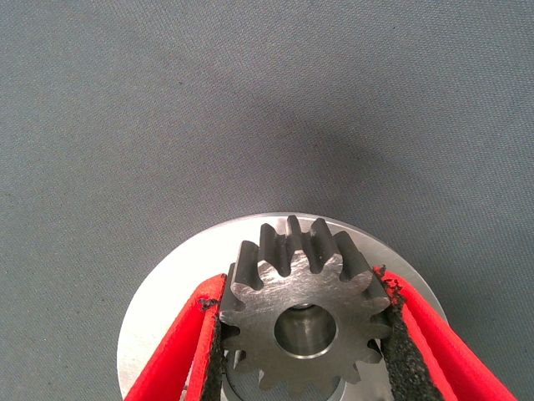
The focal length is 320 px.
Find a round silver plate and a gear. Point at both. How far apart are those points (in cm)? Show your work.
Round silver plate: at (206, 255), depth ~ 12.2 cm
Gear: at (304, 300), depth ~ 7.3 cm
Gap across the image ~ 3.2 cm
Depth gap = 12.2 - 7.3 = 4.9 cm
Total distance = sqrt(gap across the image**2 + depth gap**2) = sqrt(3.2**2 + 4.9**2) = 5.9 cm
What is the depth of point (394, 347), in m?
0.07
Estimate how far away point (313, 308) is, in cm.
8.3
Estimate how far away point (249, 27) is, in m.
0.11
